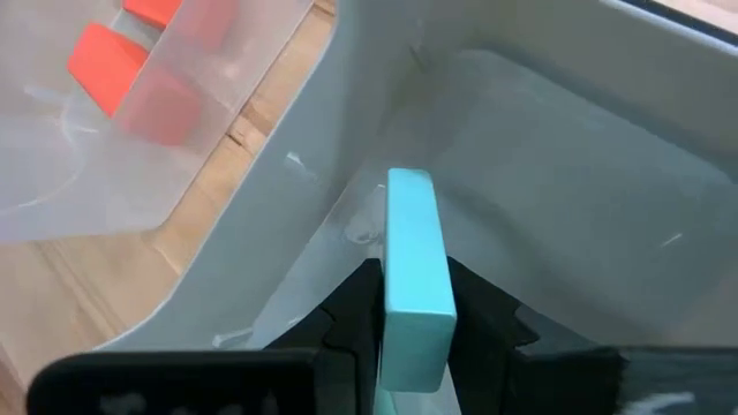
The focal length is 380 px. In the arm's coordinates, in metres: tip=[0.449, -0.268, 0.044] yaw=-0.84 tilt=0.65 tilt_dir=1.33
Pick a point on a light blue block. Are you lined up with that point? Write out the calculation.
Light blue block: pixel (412, 271)
Where the gripper would land if lowered vertically: (412, 272)
Gap right in the image ≈ 0.007 m
Gap up in the image ≈ 0.000 m
Image right, in the arm's axes = (cos(yaw), sin(yaw)) = (cos(-0.84), sin(-0.84)) = (0.667, -0.745)
Image up, in the arm's axes = (-sin(yaw), cos(yaw)) = (0.745, 0.667)
Move = gap right × image right + gap up × image up = 0.007 × (0.667, -0.745) + 0.000 × (0.745, 0.667) = (0.005, -0.005) m
Goal = tip + move = (0.449, -0.268) + (0.005, -0.005) = (0.454, -0.273) m
Distance to move = √(0.005² + (-0.005)²) = 0.007 m
Lined up (within 0.02 m)? 0.007 < 0.02, so yes
